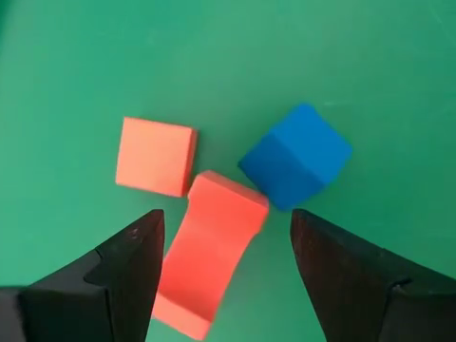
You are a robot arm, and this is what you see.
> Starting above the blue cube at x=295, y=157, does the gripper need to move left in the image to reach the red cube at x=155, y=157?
yes
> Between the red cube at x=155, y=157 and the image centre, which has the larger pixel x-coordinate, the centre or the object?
the centre
